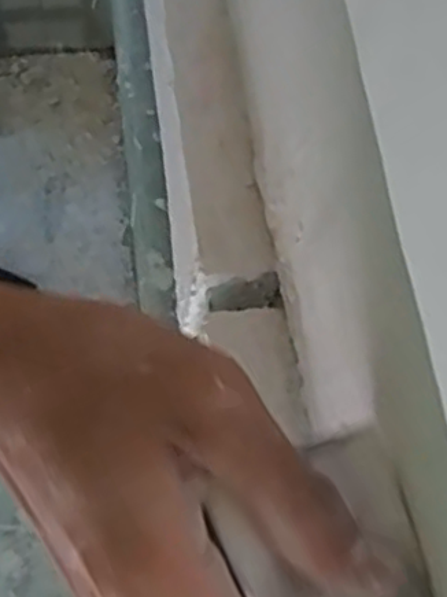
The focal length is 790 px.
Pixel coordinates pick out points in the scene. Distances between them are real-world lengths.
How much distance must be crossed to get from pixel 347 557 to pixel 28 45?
1188mm

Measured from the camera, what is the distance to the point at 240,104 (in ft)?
1.14

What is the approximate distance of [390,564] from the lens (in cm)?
20.6

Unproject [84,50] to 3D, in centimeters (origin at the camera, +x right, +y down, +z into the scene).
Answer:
(-23.4, -42.1, 129.0)

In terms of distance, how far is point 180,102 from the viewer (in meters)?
0.35

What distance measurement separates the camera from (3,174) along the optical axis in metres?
1.22

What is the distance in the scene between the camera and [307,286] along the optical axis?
0.931 ft

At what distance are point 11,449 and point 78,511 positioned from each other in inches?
1.15

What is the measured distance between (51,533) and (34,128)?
1.12 meters

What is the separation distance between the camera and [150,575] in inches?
7.25

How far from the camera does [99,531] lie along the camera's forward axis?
0.19 m

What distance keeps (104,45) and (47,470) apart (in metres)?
1.21

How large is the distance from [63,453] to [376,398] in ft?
0.29

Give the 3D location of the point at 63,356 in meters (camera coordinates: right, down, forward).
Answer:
(-0.042, 0.015, 0.207)

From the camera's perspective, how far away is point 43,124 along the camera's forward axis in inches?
49.32

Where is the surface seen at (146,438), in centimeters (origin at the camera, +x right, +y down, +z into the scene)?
(-1.9, 3.3, 19.4)

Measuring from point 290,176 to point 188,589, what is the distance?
0.518 ft

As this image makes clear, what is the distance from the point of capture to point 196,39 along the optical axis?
36.2 cm
